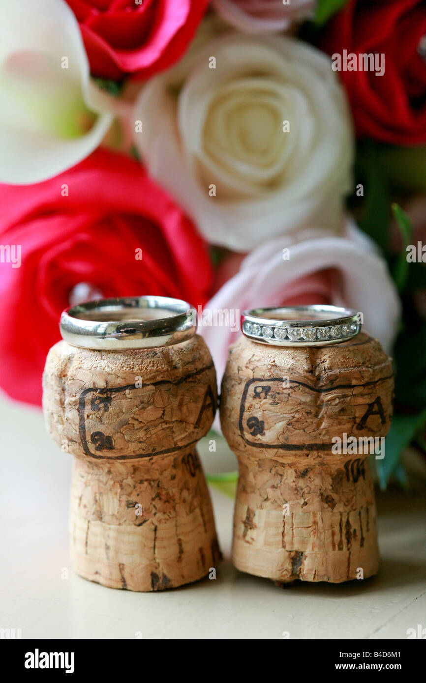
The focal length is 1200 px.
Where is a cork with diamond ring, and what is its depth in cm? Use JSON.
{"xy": [135, 460], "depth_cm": 22.2}
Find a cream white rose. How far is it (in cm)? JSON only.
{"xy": [249, 138], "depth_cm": 27.3}
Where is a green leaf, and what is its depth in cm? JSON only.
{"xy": [406, 241], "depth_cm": 26.1}
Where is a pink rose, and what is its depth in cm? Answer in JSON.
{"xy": [307, 284], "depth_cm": 26.9}
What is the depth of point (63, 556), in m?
0.242
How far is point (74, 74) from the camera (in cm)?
25.8
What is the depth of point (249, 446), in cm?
22.5
